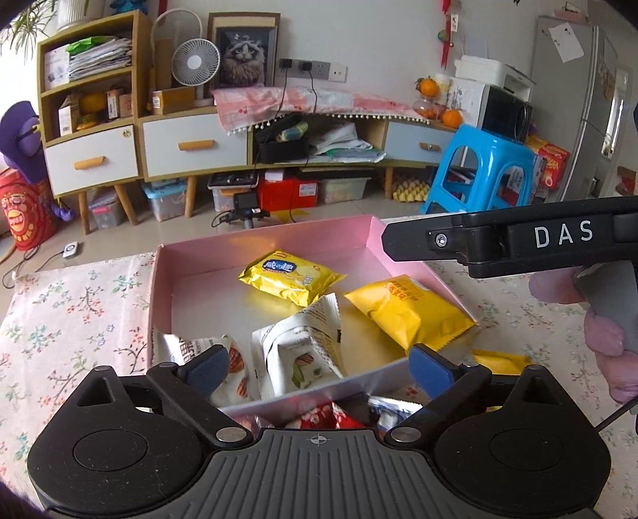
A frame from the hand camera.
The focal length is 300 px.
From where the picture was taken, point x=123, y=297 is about 274 mm away.
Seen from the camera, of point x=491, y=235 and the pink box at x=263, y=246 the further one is the pink box at x=263, y=246.
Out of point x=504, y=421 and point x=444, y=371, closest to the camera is point x=504, y=421.
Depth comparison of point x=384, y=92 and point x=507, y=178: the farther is point x=507, y=178.
